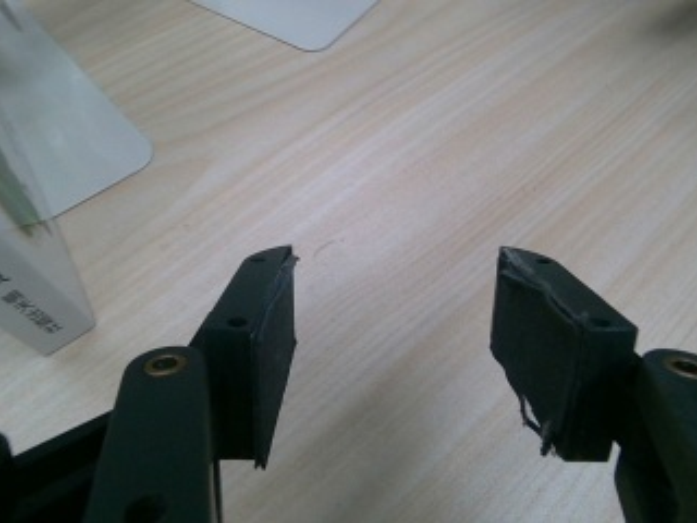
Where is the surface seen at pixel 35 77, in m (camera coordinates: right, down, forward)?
(-0.132, -0.078, 0.201)

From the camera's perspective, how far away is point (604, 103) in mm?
205

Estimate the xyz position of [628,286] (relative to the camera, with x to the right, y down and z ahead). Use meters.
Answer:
(0.094, 0.008, 0.157)

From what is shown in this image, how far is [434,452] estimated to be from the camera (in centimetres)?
12.8

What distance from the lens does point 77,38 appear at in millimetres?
217

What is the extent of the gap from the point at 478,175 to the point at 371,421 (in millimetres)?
101

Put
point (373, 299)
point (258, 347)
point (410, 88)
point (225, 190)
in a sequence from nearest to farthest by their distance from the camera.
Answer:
point (258, 347) < point (373, 299) < point (225, 190) < point (410, 88)

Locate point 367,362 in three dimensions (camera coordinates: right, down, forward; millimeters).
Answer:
(6, 30, 141)

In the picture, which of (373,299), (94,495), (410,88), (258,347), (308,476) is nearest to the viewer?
(94,495)

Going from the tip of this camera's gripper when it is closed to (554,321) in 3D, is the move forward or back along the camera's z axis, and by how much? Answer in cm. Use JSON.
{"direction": "back", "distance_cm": 3.6}

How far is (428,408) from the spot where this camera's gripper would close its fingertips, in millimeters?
42

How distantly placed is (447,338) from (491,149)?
0.279 ft

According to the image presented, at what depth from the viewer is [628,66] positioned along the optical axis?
0.716 feet

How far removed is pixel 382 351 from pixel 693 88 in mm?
194

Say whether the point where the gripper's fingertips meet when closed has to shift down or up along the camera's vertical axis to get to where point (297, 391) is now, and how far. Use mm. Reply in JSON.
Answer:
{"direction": "down", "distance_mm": 30}

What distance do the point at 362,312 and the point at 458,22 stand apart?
16.5cm

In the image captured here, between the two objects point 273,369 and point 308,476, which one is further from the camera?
point 308,476

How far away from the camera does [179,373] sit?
0.067 meters

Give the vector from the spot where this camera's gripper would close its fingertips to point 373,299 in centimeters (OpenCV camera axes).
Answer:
(-0.3, 0.5, 3.9)

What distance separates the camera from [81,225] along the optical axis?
0.164 meters

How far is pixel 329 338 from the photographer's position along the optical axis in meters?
0.145

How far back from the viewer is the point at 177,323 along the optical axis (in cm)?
14.6

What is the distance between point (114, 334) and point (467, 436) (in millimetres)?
108

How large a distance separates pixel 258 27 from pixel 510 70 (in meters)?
0.120

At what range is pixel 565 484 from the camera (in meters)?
0.125

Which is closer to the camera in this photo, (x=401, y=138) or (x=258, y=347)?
(x=258, y=347)

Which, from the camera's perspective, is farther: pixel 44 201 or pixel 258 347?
pixel 44 201
